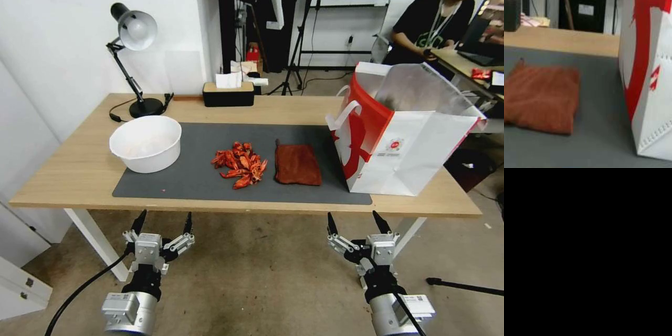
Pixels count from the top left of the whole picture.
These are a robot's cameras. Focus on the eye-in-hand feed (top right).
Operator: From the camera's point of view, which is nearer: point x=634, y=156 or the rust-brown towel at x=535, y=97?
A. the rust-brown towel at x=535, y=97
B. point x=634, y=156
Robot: B. point x=634, y=156
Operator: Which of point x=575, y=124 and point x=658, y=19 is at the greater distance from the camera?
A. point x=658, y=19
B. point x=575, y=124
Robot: B. point x=575, y=124
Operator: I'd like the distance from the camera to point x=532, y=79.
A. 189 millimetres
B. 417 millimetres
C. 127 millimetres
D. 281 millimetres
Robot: B. 417 millimetres
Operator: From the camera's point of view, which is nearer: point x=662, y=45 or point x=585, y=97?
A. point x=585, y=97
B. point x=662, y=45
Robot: B. point x=662, y=45
